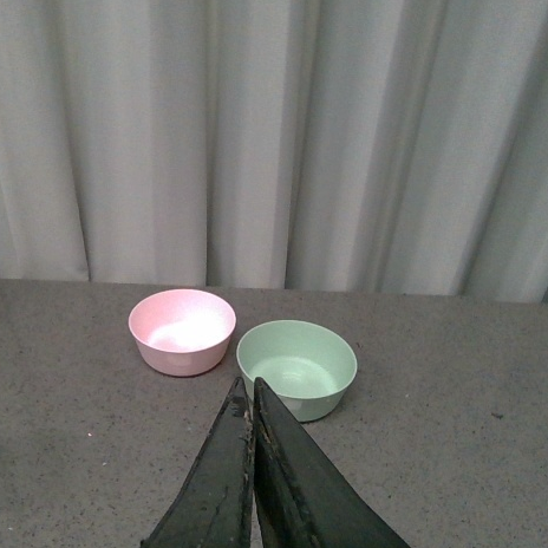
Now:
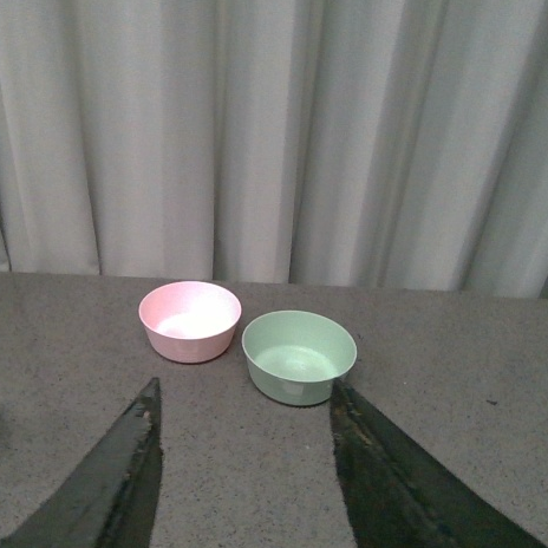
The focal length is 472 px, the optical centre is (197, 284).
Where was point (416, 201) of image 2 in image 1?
[415, 203]
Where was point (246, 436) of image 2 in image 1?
hidden
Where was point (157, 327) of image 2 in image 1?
[148, 339]
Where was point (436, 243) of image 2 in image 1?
[436, 247]
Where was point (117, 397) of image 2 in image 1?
[106, 414]
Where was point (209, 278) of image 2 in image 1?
[202, 283]
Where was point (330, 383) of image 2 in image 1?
[329, 398]
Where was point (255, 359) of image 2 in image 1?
[250, 372]
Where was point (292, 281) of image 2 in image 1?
[288, 287]
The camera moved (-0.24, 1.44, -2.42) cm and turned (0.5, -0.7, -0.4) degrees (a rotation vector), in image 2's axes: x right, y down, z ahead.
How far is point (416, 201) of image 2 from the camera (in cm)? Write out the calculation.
In image 1: (415, 203)
Lens distortion: small
Without the rotation = (415, 203) rotated by (-0.5, 0.7, 0.4) degrees = (422, 208)
Disparity in y = 208 - 201 = 7 px, too small to triangulate
Depth: about 66.1 cm
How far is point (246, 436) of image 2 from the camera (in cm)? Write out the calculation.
In image 1: hidden, so can't triangulate
Depth: about 44.3 cm
